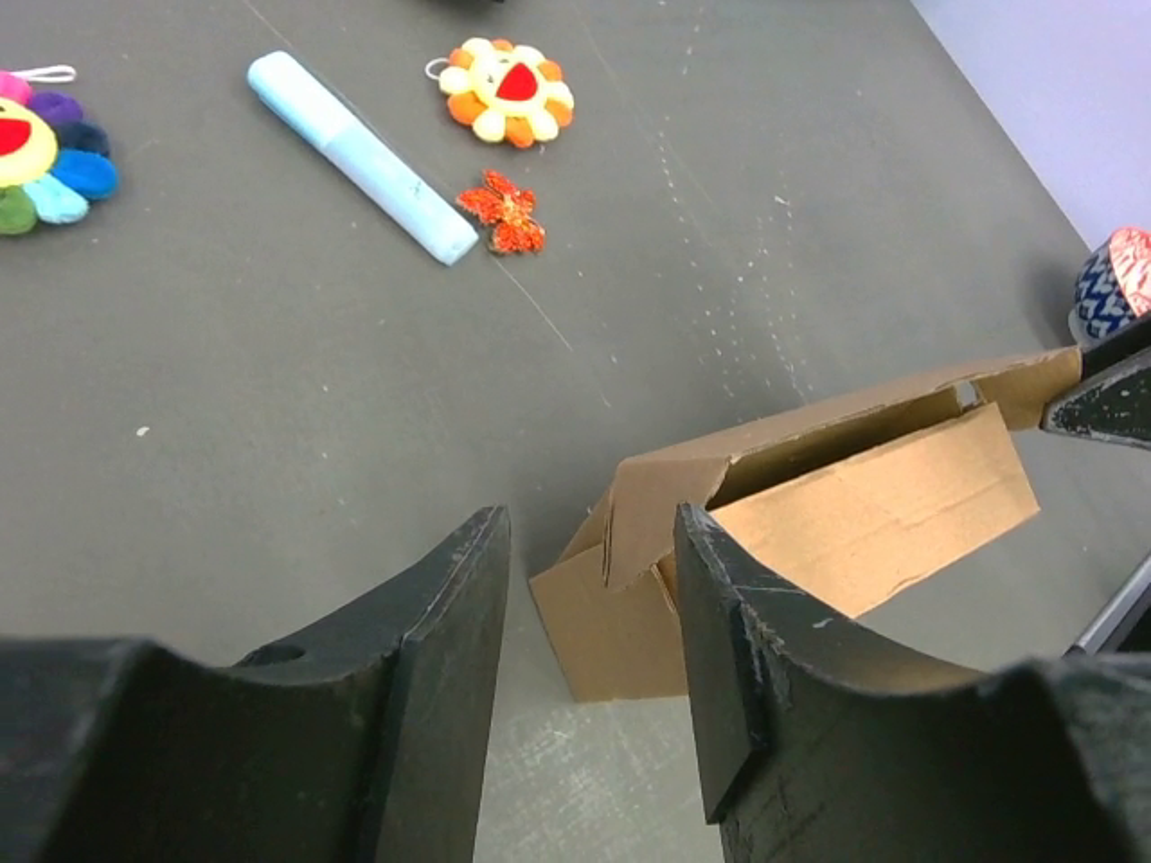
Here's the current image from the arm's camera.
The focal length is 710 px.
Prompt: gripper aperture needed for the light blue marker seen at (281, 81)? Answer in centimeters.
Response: Approximately 2.1 cm.

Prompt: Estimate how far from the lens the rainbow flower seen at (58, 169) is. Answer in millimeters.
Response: I'd estimate 247 mm.

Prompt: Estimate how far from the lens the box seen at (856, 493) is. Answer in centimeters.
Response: The camera is 23.6 cm from the box seen at (856, 493).

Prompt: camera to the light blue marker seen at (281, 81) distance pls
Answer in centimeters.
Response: I'd estimate 29.8 cm.

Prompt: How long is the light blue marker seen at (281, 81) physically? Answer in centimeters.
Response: Roughly 11.9 cm.

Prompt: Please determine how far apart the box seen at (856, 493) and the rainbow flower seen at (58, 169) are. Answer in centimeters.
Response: ~30.2 cm

